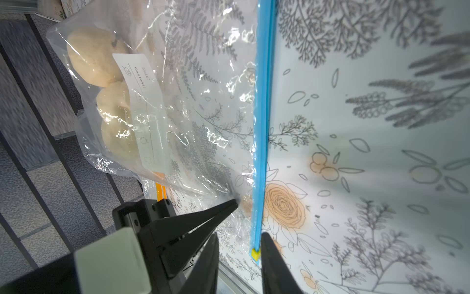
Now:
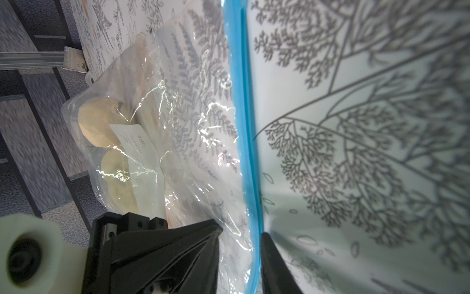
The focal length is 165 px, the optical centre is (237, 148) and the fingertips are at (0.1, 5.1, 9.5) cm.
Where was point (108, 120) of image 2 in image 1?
[103, 54]
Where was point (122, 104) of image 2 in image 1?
[117, 37]
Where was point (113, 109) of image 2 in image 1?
[108, 42]
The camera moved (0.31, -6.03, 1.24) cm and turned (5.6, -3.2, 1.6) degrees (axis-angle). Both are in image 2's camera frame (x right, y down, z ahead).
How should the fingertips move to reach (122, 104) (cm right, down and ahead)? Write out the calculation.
In image 1: (117, 37)
Lens distortion: small, but non-square pixels can throw off triangulation
Depth by eye ≈ 24.3 cm
Right of the camera ≈ -17.0 cm
Down from the camera ≈ -6.1 cm
Offset = (right, down, depth) - fingertips = (-17.0, -6.1, 24.3) - (0.1, 5.1, 9.5) = (-17.1, -11.2, 14.8) cm
Would the fingertips close on that exact spot? no
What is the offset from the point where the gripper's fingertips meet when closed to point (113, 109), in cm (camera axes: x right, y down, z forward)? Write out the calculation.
In image 1: (108, 42)
Lens distortion: small
With the camera's turn undone = (108, 42) rotated by (-5.6, 3.2, -1.6) degrees = (126, 70)
Disparity in y = 70 - 109 = -39 px
Pixels from centre = 70 - 148 = -78 px
Depth = (focal length · move down - pixels from centre · move ahead) / disparity = (165 · (-6.03) - (-78) · 1.24) / (-39) = (-994.95 - (-96.72)) / (-39) = -898.23 / (-39) = 23.0 cm
Right of the camera ≈ -17.4 cm
Down from the camera ≈ -5.0 cm
Offset = (right, down, depth) - fingertips = (-17.4, -5.0, 23.0) - (0.1, 5.1, 9.5) = (-17.5, -10.1, 13.5) cm
Would the fingertips close on that exact spot? no
